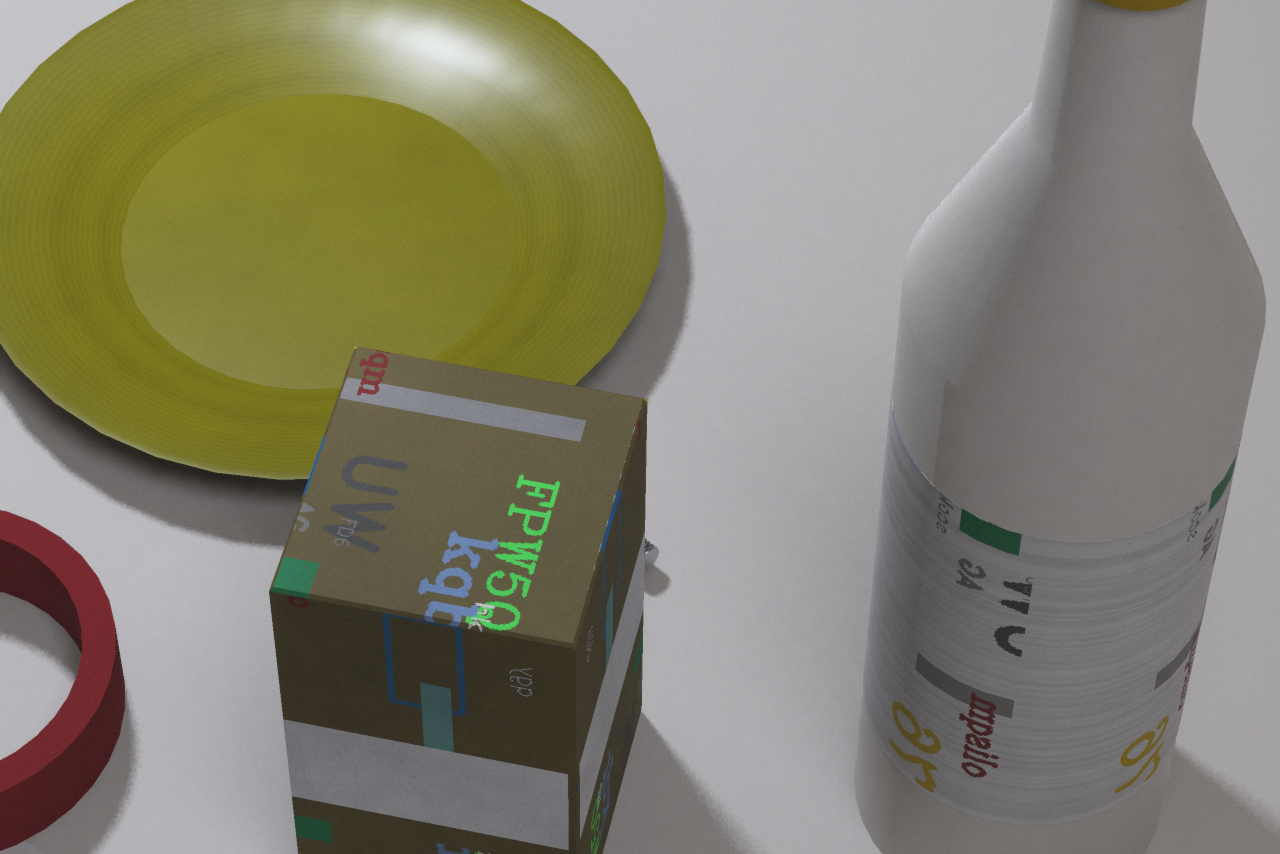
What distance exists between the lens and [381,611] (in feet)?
2.68

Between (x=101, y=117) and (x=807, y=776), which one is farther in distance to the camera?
(x=101, y=117)

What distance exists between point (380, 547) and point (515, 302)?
20.9cm

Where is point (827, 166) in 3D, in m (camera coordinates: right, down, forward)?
(0.053, -0.073, 1.068)

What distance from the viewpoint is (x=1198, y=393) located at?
773 mm

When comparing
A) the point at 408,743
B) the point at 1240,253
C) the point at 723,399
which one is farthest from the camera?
the point at 723,399

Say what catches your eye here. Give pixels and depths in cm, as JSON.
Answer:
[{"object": "plate", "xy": [313, 213], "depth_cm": 105.0}]

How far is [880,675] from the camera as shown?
2.891ft

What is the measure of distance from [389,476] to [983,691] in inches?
5.53

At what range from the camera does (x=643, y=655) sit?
963mm

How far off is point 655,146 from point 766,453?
10.0 cm

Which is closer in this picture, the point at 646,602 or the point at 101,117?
the point at 646,602

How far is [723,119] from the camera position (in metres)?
1.08

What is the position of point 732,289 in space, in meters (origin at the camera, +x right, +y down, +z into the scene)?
(0.025, -0.038, 1.040)

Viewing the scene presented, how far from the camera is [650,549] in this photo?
97.1 centimetres

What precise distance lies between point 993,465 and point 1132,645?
71 mm

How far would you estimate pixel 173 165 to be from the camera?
41.76 inches

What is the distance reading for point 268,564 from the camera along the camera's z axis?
980 millimetres
